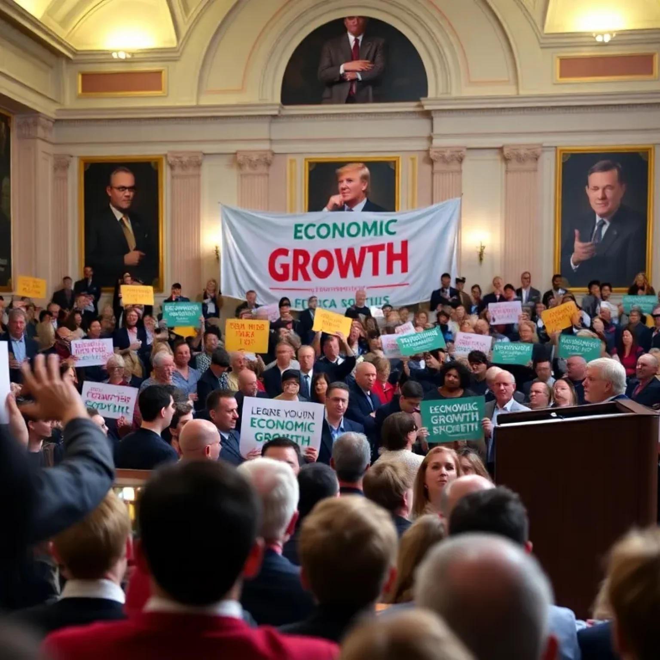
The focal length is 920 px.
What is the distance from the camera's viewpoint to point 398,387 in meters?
8.98

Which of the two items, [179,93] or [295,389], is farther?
[179,93]

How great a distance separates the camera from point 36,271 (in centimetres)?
1834

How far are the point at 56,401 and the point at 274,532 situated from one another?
93cm

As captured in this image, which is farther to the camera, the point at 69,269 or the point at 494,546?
the point at 69,269

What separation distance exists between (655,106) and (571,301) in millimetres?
7303

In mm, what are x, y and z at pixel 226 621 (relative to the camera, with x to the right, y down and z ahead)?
(-184, 516, 1633)

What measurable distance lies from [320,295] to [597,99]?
642cm

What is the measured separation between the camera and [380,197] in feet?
59.7

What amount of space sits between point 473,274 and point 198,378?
948 centimetres

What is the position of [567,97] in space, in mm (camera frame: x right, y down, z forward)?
(4504, -4406, 17438)

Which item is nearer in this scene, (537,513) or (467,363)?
(537,513)

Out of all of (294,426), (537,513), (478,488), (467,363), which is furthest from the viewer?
(467,363)

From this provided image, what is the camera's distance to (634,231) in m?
17.3

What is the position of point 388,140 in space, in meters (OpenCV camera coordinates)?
(1.15, -3.72, 18.11)

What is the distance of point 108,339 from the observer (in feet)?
31.4

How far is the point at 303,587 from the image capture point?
2648mm

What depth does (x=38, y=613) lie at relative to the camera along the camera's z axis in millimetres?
2361

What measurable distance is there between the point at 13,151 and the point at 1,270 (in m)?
2.51

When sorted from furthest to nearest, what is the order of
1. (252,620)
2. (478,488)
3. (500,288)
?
(500,288) → (478,488) → (252,620)

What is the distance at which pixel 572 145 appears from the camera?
17562 millimetres

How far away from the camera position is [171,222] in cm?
1862

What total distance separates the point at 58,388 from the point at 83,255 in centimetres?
1724
